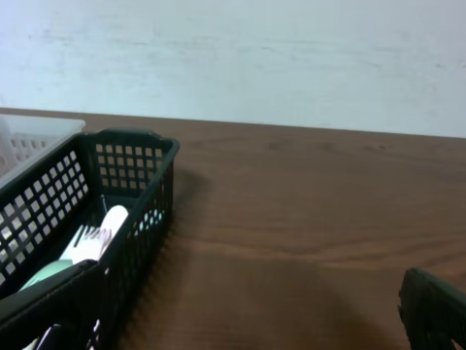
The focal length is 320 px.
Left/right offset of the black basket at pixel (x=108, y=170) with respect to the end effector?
Left: 17.4 cm

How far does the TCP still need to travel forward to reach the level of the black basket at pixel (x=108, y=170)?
About 27.4 cm

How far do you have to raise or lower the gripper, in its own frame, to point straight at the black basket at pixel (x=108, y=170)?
Down: 8.3 cm

